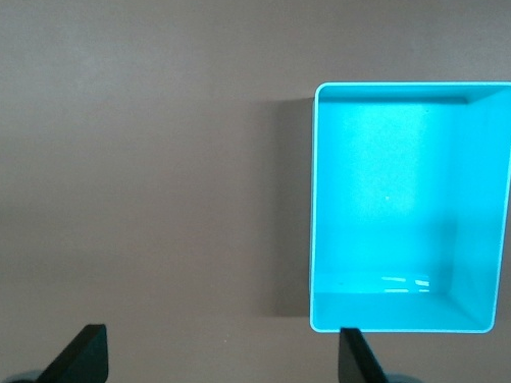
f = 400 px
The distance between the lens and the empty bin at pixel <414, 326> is 516 mm.
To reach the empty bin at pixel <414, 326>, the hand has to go right.
